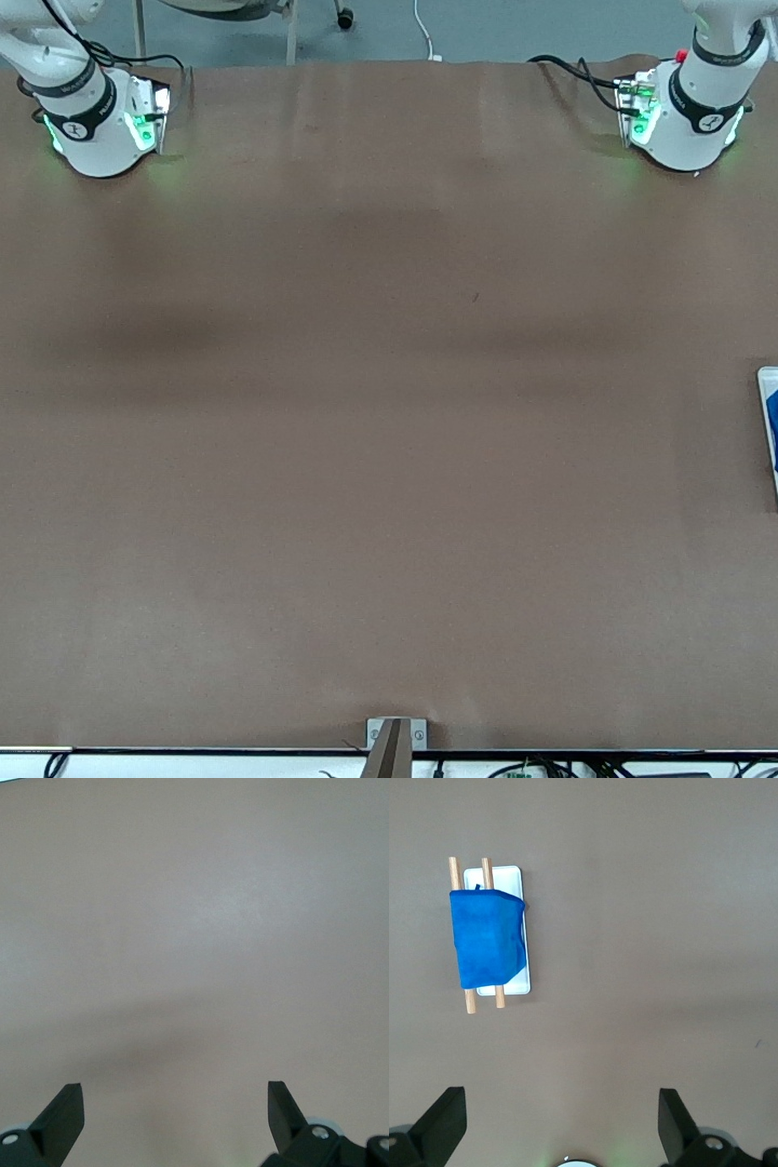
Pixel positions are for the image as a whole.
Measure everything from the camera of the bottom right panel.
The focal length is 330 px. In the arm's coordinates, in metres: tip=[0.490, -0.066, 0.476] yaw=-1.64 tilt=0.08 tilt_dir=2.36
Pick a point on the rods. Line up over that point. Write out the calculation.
Rods: at (470, 1001)
Where the gripper would land: (590, 980)
Error right in the image ≈ -0.190 m
Error up in the image ≈ -0.016 m
Image right, in the arm's axes = (cos(yaw), sin(yaw)) = (cos(-1.64), sin(-1.64)) = (-0.069, -0.998)
Image up, in the arm's axes = (-sin(yaw), cos(yaw)) = (0.998, -0.069)
Move = error right · image right + error up · image up = -0.190 · (-0.069, -0.998) + (-0.016) · (0.998, -0.069) = (-0.003, 0.191) m
Goal = tip + move = (0.490, -0.066) + (-0.003, 0.191) = (0.487, 0.125) m
Distance to move = √((-0.003)² + 0.191²) = 0.191 m
Lined up before moving (within 0.02 m)? 0.191 ≥ 0.02, so no
